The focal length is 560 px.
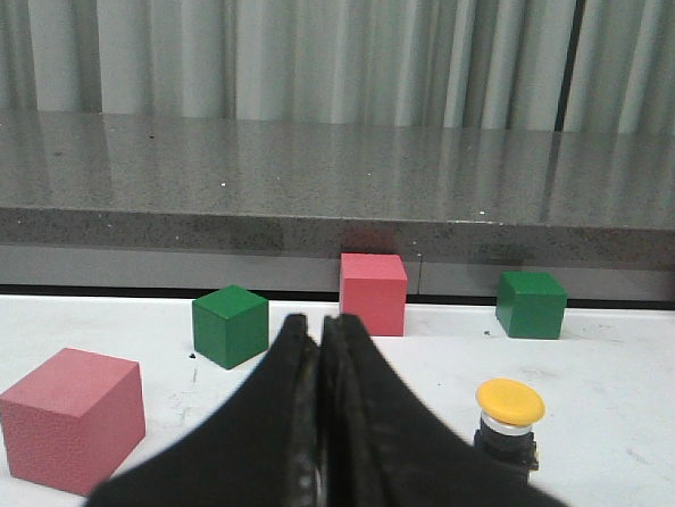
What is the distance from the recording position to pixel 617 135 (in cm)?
116.2

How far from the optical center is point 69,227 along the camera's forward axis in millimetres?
560

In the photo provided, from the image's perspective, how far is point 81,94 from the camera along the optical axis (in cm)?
113.1

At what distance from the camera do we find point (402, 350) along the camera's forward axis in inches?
20.22

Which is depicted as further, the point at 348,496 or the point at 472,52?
the point at 472,52

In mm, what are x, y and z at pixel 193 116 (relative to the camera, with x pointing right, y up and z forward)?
(-301, 287, 1153)

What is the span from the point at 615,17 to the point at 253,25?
0.726 m

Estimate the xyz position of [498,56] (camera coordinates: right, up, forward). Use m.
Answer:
(0.328, 0.402, 1.131)

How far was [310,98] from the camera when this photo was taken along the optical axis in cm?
116.4

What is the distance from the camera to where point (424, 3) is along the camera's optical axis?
1.087 meters

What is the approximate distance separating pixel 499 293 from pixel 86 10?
983 millimetres

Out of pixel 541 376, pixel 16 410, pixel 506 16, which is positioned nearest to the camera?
pixel 16 410

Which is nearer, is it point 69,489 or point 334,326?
point 334,326

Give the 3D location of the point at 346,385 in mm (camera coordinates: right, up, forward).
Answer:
(1, -22, 93)

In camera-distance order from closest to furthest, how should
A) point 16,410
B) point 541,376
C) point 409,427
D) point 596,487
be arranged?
point 409,427 → point 16,410 → point 596,487 → point 541,376

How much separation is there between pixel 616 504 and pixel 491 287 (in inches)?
10.70

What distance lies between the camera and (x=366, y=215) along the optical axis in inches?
22.67

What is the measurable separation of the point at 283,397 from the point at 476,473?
3.0 cm

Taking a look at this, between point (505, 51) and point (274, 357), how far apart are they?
46.04 inches

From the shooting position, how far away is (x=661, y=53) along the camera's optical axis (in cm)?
115.0

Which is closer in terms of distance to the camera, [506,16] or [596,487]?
[596,487]

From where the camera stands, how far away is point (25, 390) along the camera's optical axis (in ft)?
1.113

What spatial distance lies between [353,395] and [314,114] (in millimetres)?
1133
